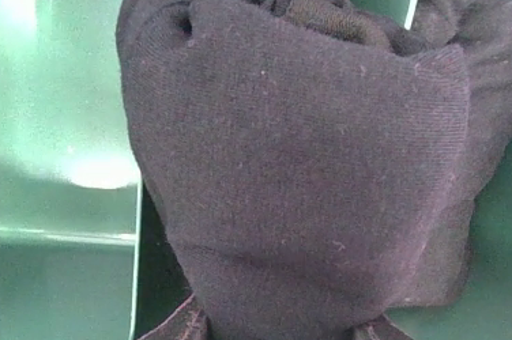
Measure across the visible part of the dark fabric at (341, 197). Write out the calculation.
Actual size ≈ 5.5 cm
Endpoints: (163, 223), (451, 182)
Size in pixels = sqrt((451 - 163)^2 + (223 - 182)^2) = 291 px
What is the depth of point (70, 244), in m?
0.197
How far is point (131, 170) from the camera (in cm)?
19.1
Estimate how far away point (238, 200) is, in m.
0.094
